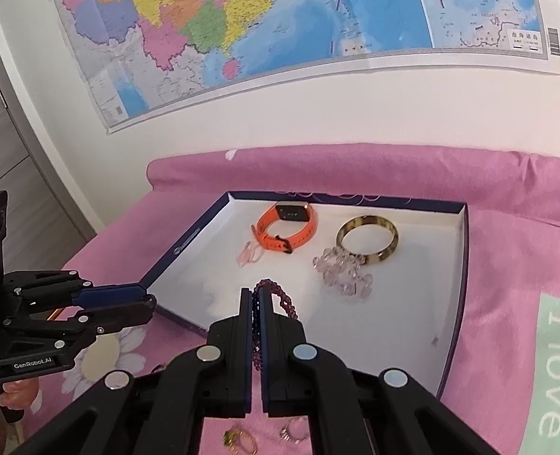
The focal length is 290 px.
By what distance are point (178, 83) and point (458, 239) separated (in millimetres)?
482

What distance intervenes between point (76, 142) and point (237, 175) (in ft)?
2.745

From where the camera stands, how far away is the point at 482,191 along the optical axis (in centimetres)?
27.1

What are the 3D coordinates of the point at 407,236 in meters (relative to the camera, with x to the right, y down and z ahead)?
(0.125, 0.009, 0.265)

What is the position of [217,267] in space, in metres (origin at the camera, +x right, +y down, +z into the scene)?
(-0.069, 0.045, 0.318)

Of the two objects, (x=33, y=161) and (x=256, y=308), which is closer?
(x=256, y=308)

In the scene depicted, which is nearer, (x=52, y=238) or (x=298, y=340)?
(x=298, y=340)

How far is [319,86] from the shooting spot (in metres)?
0.334

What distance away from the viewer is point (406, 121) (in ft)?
0.999

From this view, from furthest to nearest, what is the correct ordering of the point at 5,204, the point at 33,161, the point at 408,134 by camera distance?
the point at 33,161 → the point at 408,134 → the point at 5,204

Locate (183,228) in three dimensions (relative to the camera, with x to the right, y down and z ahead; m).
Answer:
(-0.142, 0.002, 0.412)

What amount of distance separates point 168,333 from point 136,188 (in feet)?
2.245

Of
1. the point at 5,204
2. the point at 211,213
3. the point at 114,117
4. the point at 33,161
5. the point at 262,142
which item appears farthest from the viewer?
the point at 33,161

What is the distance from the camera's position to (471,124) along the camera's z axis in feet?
0.851

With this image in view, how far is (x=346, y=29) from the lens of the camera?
26.4cm

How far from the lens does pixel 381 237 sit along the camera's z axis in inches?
10.91

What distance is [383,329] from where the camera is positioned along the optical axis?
0.203 m

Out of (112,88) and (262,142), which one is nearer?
(262,142)

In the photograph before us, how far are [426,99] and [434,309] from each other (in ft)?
0.729

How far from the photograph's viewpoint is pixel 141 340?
0.261m

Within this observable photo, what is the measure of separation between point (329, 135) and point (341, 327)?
258 millimetres

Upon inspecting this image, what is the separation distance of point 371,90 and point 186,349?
0.340 m

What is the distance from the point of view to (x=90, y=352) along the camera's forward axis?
261 millimetres
